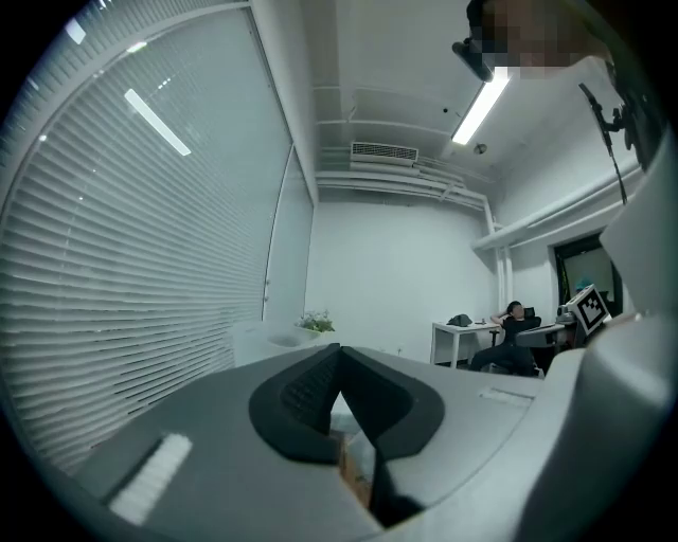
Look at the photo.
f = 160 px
Camera distance of point <357, 132>? Use a full sentence.
Answer:
Measured from the camera, point <357, 132> is 196cm away.
Camera distance of point <215, 337>? Use a full sentence.
Answer:
Measured from the camera, point <215, 337> is 54cm away.
Camera distance of point <271, 244>? Use a full sentence.
Answer:
Measured from the camera, point <271, 244> is 103cm away.
Camera distance of point <224, 222>? Use a full sentence.
Answer:
Measured from the camera, point <224, 222> is 58cm away.
Camera distance of point <446, 266>? Use a full sentence.
Answer:
Measured from the camera, point <446, 266> is 238cm away.
Camera distance of point <275, 304>? Use a full sentence.
Answer:
Measured from the camera, point <275, 304> is 115cm away.
If I'm looking through this camera, how far away is point <381, 284>? Use a full sentence.
Answer:
The scene depth at point <381, 284> is 232cm.
